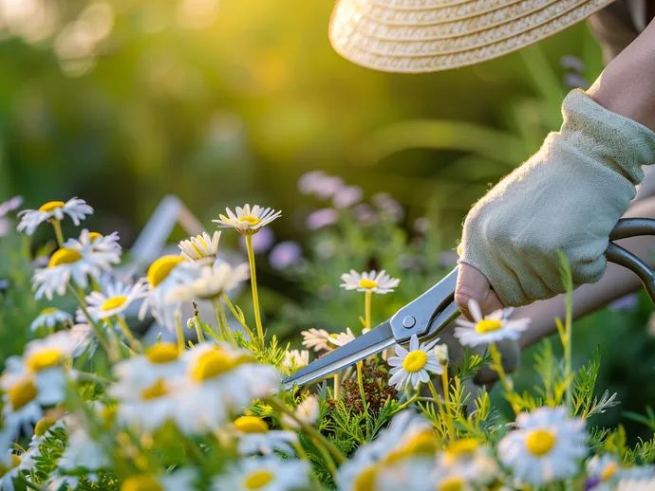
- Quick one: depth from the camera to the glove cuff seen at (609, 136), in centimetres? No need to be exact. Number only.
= 62
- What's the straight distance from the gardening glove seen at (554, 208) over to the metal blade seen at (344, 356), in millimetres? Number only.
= 151
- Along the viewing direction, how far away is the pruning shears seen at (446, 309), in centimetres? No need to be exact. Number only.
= 67
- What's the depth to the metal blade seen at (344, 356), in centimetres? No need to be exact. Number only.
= 66
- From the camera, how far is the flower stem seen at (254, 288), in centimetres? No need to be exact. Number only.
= 65
